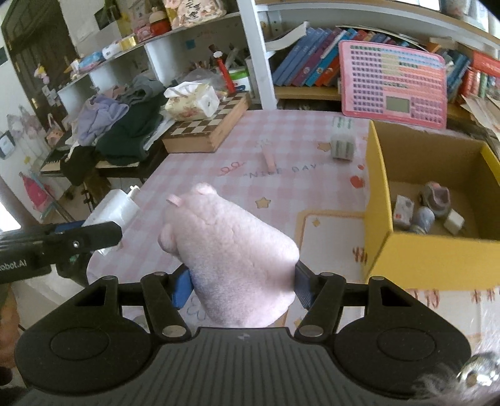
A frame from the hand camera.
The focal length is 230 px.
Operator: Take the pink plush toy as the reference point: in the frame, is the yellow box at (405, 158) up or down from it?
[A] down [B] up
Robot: [B]
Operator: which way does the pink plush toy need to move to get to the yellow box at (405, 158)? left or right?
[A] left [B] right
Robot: [B]
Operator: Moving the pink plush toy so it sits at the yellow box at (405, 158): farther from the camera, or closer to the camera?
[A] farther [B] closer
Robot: [A]
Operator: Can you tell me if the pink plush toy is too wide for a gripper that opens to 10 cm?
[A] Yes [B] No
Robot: [B]
